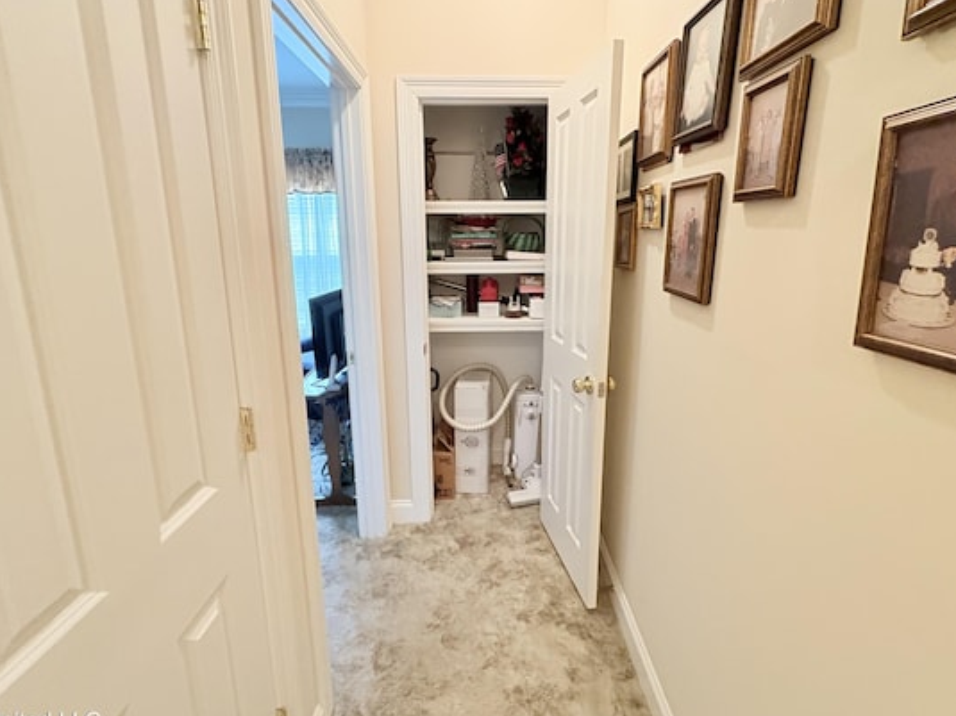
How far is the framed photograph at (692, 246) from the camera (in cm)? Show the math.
Edge pixels: (701, 175), (687, 301)
Real size ≈ 33.3 cm
Apparent size = √((701 − 687)² + (301 − 175)²) = 127 px
Focal length ≈ 460 px
Distance from the camera = focal length × real size ÷ apparent size = 460 × 33.3 ÷ 127 = 120.6 cm
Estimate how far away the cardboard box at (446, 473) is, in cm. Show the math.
Edge pixels: (443, 449), (445, 498)
Real size ≈ 28.1 cm
Apparent size = √((445 − 443)² + (498 − 449)²) = 49 px
Distance from the camera = focal length × real size ÷ apparent size = 460 × 28.1 ÷ 49 = 263.8 cm
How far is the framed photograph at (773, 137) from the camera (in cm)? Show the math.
Edge pixels: (794, 59), (774, 198)
Real size ≈ 26.6 cm
Apparent size = √((794 − 774)² + (198 − 59)²) = 140 px
Distance from the camera = focal length × real size ÷ apparent size = 460 × 26.6 ÷ 140 = 87.4 cm
